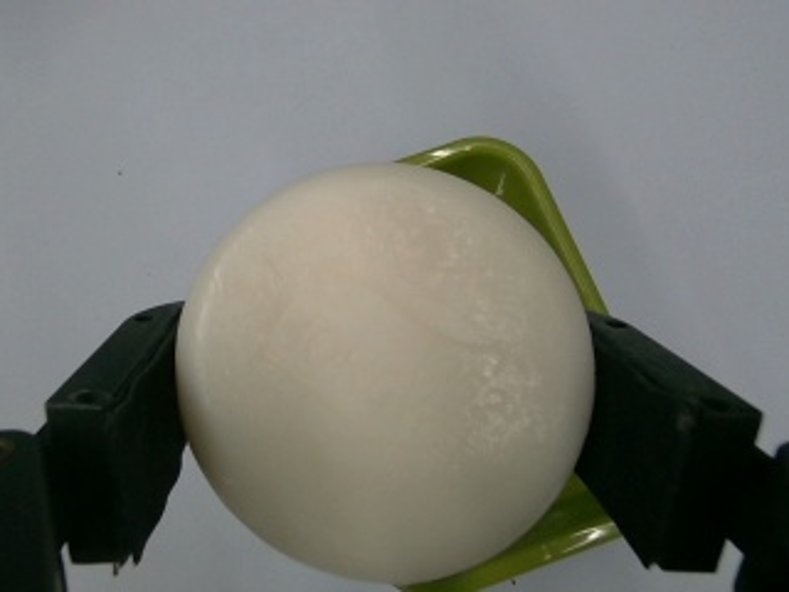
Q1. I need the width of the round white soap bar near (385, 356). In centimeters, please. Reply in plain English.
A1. Around 5.9cm across.

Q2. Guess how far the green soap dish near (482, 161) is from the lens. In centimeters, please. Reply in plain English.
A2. About 18.0cm from the camera.

